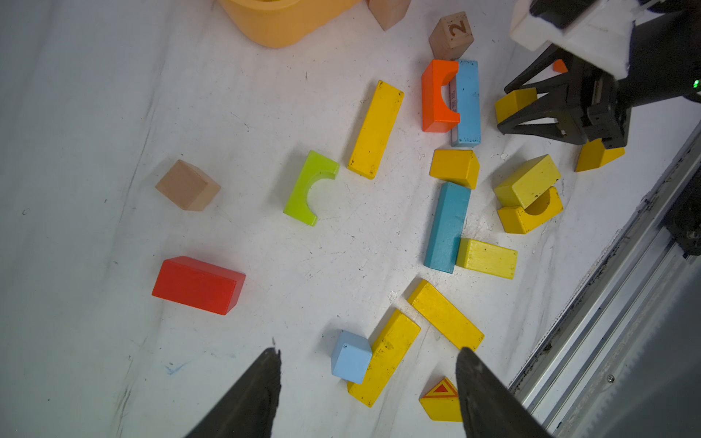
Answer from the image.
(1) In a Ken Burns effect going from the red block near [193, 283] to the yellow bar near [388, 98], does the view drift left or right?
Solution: right
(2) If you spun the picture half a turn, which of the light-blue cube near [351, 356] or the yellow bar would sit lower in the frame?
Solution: the yellow bar
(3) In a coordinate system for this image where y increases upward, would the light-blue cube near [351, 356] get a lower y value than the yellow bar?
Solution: yes
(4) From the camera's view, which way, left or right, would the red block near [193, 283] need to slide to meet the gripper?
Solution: right
